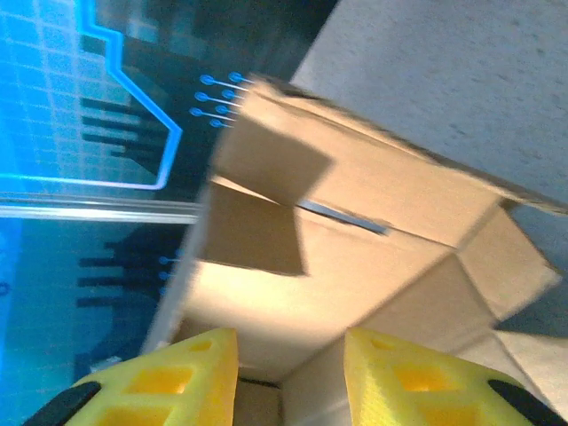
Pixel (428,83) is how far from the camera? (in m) Estimated at 0.308 m.
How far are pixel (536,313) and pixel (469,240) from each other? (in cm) Around 7.2 cm.
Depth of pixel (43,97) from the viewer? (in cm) About 50.7 cm.
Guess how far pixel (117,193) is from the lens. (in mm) I'd estimate 769 mm.
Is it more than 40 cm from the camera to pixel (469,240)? no
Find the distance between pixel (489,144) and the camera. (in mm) That's 254 mm.
